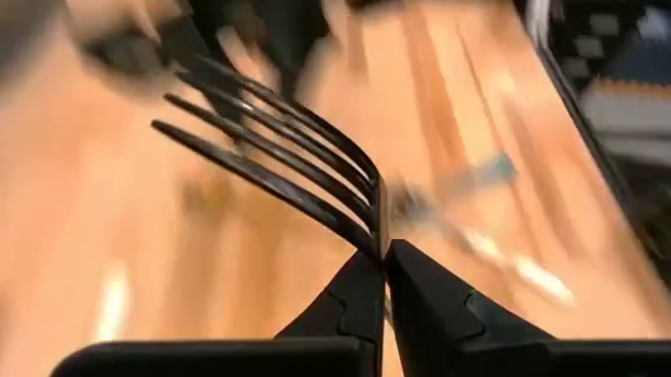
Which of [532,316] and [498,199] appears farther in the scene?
[498,199]

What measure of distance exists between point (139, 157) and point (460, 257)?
29.2cm

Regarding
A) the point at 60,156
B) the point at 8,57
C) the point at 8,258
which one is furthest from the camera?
the point at 8,57

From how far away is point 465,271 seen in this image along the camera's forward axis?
1.077 ft

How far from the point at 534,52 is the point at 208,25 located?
1.516ft

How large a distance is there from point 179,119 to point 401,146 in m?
0.22

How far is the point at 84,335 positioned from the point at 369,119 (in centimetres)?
30.2

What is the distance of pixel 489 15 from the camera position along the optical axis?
1.888 feet

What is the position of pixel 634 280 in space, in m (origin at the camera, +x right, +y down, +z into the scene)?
(0.254, 0.078, 0.336)

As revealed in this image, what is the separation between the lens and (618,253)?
0.35m

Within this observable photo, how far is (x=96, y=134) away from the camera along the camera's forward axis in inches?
15.02

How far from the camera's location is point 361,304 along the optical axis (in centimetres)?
6.9

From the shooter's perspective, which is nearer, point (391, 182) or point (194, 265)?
point (194, 265)

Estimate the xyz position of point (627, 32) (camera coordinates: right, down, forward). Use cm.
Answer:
(48.5, -26.0, 65.9)

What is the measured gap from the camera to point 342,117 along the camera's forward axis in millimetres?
423

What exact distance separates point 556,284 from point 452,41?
33.6cm

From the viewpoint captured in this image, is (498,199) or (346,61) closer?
(498,199)

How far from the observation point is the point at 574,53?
0.69 meters

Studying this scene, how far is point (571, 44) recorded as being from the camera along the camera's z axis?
67.4 centimetres

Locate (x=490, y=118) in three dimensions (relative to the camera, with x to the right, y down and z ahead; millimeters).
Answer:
(171, -77, 444)

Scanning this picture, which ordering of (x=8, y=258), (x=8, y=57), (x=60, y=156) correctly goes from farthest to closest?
(x=8, y=57) → (x=60, y=156) → (x=8, y=258)

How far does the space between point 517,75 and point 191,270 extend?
1.411 ft

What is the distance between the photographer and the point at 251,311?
29.6 cm
